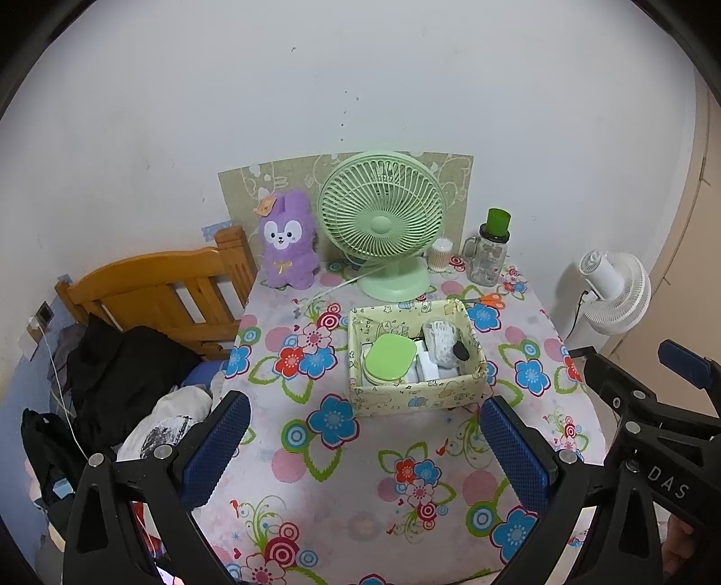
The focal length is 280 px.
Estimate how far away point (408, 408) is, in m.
0.398
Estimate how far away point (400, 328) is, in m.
0.482
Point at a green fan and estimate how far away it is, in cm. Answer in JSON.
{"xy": [381, 206], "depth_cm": 39.9}
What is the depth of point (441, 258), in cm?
64.7
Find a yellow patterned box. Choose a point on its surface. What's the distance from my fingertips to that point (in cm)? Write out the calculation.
Where the fingertips would meet: pixel (362, 386), depth ~ 13.1 cm
Yellow patterned box: pixel (369, 323), depth ~ 47.3 cm
Forward = object depth - fingertip depth = 47.3 - 13.1 = 34.2 cm
Right of the fingertips ~ 1.1 cm
Down from the fingertips ~ -1.8 cm
Total distance = sqrt(forward**2 + right**2 + down**2) = sqrt(34.2**2 + 1.1**2 + (-1.8)**2) = 34.3 cm
